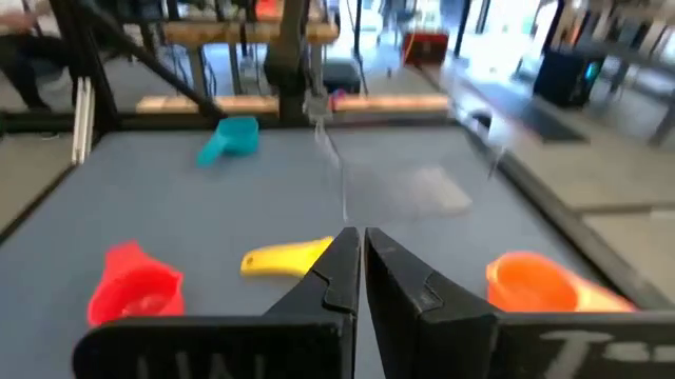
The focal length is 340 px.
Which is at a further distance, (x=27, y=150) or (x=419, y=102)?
(x=419, y=102)

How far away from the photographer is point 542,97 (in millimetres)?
3621

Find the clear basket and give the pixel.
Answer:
[423,184]

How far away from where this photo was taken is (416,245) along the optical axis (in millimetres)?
452

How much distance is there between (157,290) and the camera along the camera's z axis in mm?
361

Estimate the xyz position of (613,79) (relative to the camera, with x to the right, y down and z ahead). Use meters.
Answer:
(2.821, -1.123, 3.454)

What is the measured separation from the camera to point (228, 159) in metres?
0.65

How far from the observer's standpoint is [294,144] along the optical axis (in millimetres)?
705

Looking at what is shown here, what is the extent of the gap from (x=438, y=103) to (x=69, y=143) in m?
0.85

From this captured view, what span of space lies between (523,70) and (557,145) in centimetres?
203.1

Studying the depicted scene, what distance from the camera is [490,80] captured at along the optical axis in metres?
4.12

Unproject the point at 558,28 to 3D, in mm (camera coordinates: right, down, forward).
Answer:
(2591, -1876, 3957)

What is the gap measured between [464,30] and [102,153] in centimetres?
488.4

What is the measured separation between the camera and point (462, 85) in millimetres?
3929

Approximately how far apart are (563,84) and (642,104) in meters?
0.81

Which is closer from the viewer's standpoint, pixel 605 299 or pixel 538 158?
pixel 605 299

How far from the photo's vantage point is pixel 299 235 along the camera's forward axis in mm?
469

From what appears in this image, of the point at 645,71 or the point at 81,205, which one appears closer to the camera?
the point at 81,205
